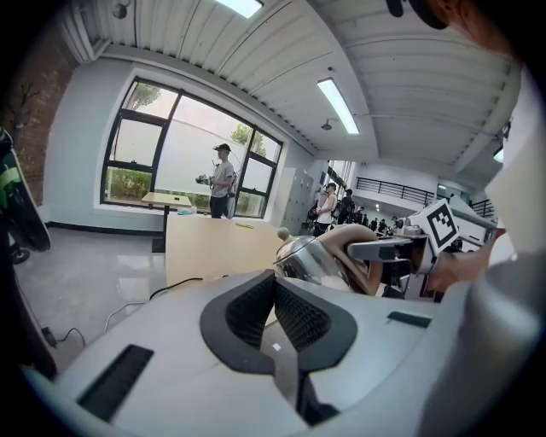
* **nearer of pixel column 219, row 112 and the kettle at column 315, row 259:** kettle at column 315, row 259
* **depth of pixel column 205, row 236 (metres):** 0.69
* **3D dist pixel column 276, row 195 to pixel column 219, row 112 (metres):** 2.25
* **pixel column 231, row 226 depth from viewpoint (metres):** 1.01
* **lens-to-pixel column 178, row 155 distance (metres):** 1.84
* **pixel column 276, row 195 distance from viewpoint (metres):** 3.20
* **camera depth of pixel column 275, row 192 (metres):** 3.29
